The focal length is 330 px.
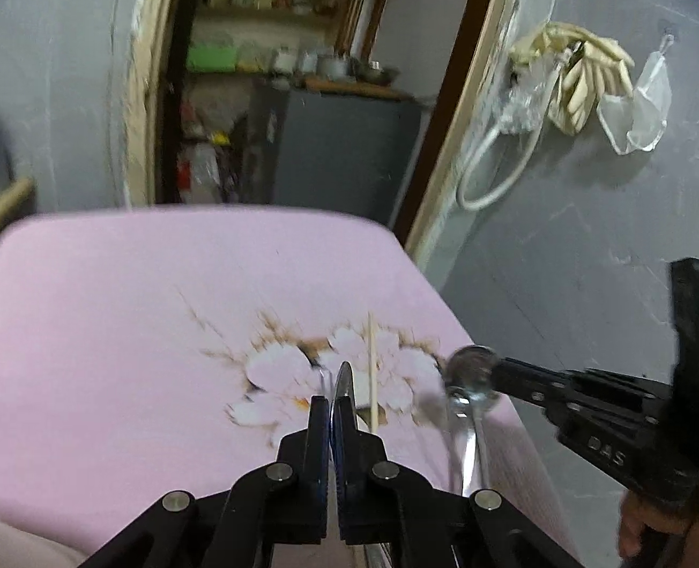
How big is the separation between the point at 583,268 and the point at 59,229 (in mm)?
864

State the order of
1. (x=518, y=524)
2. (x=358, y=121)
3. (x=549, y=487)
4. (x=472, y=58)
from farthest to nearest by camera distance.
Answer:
(x=358, y=121) → (x=472, y=58) → (x=549, y=487) → (x=518, y=524)

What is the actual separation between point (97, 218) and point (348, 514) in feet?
1.180

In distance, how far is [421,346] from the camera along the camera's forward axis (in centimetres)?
29.6

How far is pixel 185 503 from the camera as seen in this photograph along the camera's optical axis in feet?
0.185

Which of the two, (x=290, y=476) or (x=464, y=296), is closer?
(x=290, y=476)

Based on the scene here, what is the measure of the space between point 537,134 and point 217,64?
1.473m

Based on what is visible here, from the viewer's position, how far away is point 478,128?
27.79 inches

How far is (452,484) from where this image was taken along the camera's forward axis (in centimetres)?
18.9

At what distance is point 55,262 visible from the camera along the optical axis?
0.219 m

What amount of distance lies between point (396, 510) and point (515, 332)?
80.7 cm

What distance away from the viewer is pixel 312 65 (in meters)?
1.476

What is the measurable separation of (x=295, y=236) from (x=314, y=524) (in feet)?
1.094

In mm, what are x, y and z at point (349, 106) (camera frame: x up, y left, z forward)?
(567, -7, 942)

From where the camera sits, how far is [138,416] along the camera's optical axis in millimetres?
172

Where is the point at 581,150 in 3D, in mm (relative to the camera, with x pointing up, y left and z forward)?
(309, -508, 549)

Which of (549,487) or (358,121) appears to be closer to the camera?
(549,487)

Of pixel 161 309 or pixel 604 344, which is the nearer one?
pixel 161 309

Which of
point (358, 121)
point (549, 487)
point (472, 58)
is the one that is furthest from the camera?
point (358, 121)

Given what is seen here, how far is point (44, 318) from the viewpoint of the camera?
0.187 meters

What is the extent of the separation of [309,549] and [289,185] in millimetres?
1033

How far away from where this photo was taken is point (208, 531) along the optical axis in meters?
0.054

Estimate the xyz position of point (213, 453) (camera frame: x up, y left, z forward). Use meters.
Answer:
(-0.103, 0.084, 0.171)
